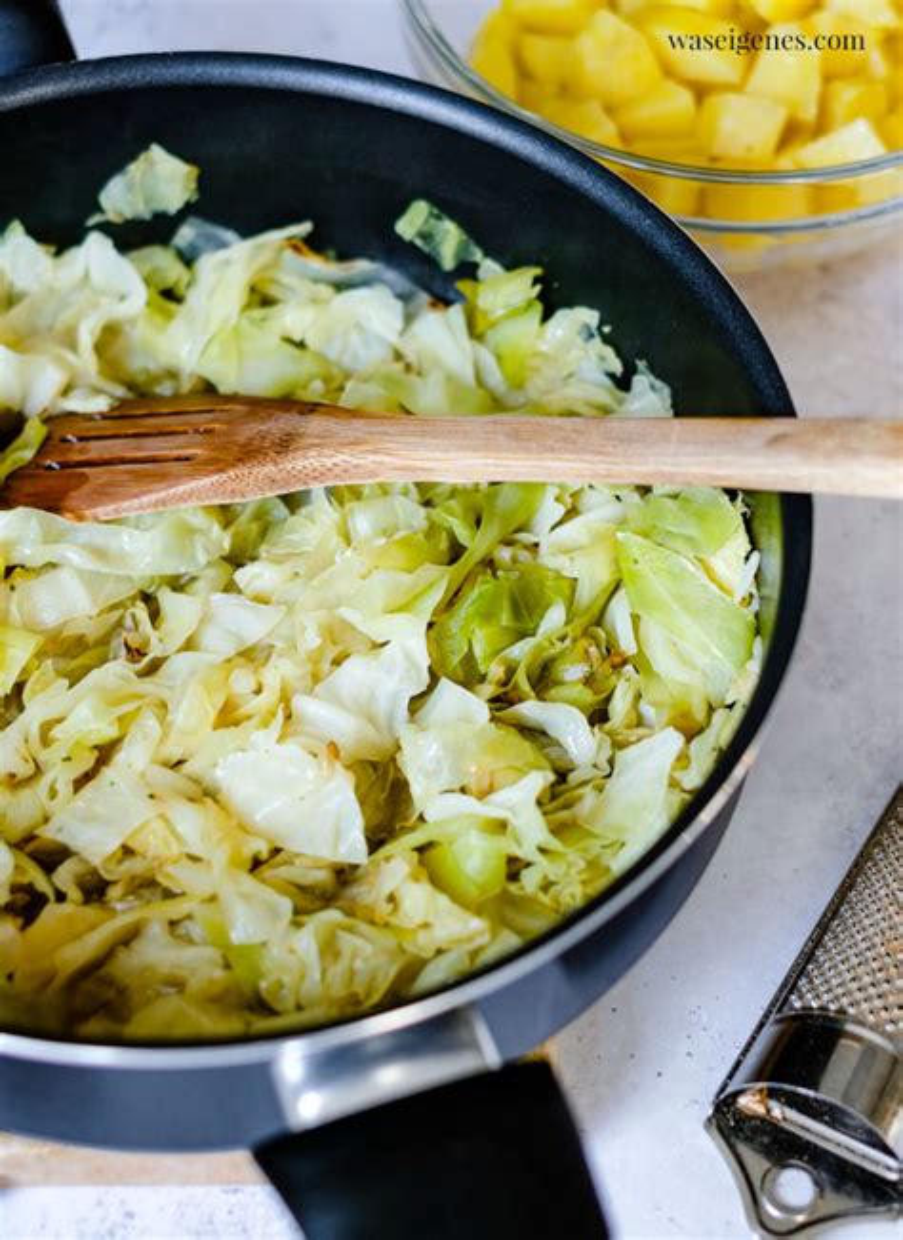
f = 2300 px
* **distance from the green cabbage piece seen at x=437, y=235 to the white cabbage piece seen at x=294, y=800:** 213 mm.
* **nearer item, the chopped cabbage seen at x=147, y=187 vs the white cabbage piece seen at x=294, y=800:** The white cabbage piece.
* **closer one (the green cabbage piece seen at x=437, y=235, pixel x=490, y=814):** Pixel x=490, y=814.
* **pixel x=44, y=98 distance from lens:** 721 mm.
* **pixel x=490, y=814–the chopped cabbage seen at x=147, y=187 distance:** 256 mm.
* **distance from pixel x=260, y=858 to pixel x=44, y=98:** 250 mm.
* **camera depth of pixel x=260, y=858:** 662 mm.
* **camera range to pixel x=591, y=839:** 649 mm.
